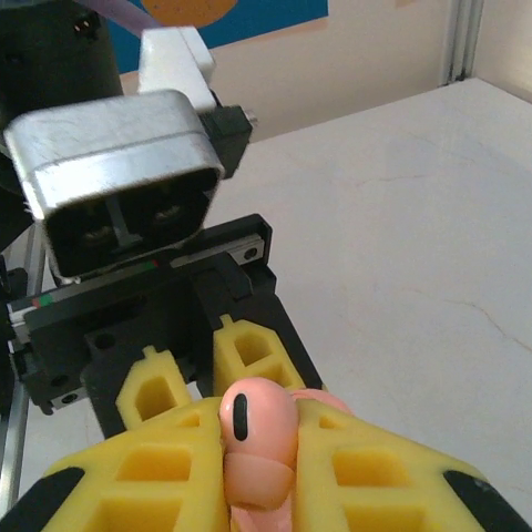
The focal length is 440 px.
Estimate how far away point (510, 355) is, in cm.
34.8
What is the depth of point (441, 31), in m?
0.718
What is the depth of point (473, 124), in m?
0.607
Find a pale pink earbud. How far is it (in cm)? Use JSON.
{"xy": [256, 410], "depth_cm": 7.6}
